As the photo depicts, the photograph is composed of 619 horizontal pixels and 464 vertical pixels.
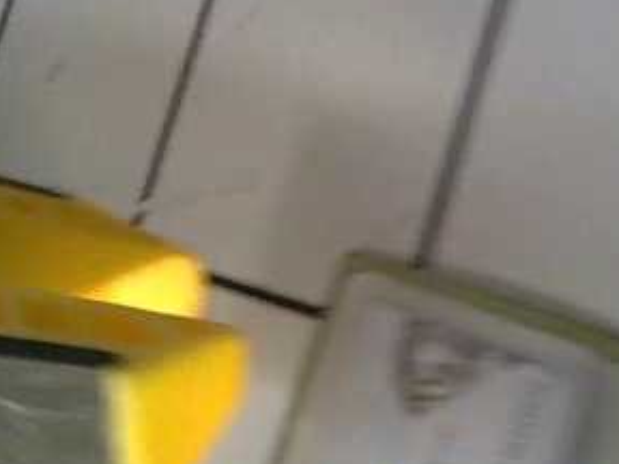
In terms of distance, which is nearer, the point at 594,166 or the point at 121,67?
the point at 594,166

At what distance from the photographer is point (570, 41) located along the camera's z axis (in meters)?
0.20

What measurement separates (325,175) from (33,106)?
0.426ft

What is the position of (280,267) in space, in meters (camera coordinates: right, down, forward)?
(-0.008, 0.010, 0.237)

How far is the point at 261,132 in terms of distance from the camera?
251mm

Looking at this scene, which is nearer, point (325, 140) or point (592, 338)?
point (592, 338)

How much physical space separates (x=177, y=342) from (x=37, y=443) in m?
0.03

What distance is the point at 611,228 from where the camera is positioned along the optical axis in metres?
0.19

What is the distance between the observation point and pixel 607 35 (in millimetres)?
200

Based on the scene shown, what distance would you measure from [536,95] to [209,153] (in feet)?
0.33

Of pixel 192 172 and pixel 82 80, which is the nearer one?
pixel 192 172

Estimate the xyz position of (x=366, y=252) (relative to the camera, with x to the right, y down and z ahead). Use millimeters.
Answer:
(15, 5, 223)

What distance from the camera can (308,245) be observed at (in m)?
0.23

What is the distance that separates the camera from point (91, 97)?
29.5 centimetres

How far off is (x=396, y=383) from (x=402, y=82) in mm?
81

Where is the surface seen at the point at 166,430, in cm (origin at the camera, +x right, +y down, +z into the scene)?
(-2.3, 3.2, 13.9)

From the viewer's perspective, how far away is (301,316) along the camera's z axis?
0.751ft

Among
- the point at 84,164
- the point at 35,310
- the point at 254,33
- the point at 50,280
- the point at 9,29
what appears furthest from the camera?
the point at 9,29

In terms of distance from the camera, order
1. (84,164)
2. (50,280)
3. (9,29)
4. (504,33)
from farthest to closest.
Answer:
1. (9,29)
2. (84,164)
3. (504,33)
4. (50,280)

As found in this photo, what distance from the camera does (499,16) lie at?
0.22 m

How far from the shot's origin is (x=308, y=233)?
0.23 meters

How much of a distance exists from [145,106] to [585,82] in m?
0.14
